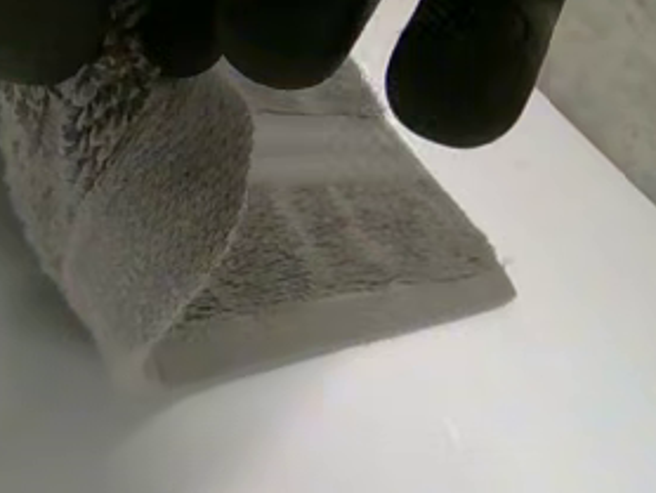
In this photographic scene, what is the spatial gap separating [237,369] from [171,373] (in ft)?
0.083

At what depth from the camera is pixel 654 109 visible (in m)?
0.633

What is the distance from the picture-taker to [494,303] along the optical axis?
417mm

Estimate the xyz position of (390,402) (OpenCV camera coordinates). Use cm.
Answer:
(2.0, 5.2, 32.8)

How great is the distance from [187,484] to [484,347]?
170 millimetres

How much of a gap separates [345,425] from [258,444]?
3.8cm

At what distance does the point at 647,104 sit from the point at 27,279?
0.486 metres

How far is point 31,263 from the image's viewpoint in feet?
0.860

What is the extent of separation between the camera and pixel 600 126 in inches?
25.58

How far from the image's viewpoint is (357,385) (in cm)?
32.3

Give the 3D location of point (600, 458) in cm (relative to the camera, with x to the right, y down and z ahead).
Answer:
(10.2, 8.0, 38.8)

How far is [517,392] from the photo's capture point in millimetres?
381

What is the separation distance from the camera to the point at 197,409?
0.270 meters

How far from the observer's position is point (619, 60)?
2.072ft

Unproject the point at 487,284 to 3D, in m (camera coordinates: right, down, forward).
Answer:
(0.067, 0.015, 0.424)

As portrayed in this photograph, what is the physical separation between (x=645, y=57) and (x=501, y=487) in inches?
14.97

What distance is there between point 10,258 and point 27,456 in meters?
0.061

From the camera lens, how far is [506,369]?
1.271 ft
